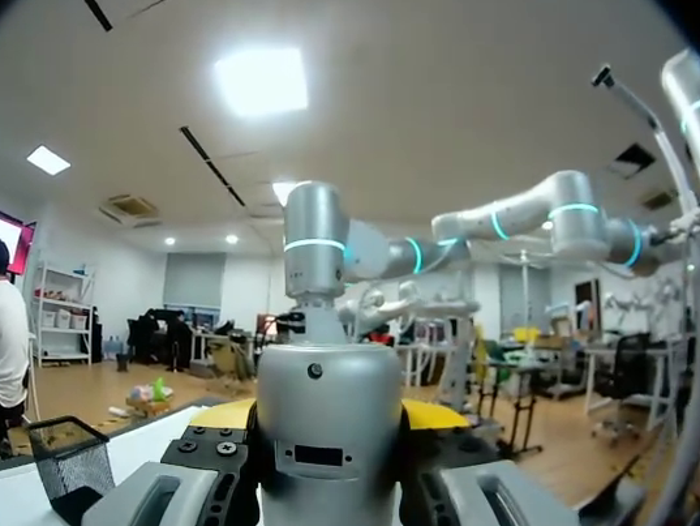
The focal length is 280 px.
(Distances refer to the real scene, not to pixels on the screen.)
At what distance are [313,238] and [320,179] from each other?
2.83 meters

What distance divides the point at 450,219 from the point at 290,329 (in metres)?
0.56

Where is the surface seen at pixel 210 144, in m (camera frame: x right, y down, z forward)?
(-1.329, -1.186, 2.269)

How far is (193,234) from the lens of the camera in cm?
434.2

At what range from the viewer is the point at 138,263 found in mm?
4495

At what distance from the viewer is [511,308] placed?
4167 mm

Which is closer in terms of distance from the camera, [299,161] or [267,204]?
[299,161]

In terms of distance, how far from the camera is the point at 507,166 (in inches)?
97.77

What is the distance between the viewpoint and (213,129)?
207.4cm

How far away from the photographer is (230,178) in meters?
2.93

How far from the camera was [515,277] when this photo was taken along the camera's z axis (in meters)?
4.27

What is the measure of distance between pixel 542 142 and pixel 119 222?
6.08 meters

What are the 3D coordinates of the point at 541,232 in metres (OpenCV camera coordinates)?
(3.309, -0.579, 3.924)

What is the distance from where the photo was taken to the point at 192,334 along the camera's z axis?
4421 millimetres

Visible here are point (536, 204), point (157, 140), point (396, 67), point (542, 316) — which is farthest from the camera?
point (542, 316)

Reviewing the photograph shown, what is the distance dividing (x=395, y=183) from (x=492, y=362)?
85.63 inches

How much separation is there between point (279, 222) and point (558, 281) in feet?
16.98

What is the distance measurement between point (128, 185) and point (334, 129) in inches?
109.21

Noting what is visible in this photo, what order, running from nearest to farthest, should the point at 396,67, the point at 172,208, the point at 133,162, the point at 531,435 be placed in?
the point at 396,67, the point at 531,435, the point at 133,162, the point at 172,208

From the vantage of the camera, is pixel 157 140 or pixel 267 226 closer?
pixel 157 140

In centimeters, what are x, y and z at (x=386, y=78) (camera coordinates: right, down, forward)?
(27.7, -132.1, 165.1)

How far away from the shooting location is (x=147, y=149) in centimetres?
210.4

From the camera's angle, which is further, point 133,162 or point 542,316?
point 542,316
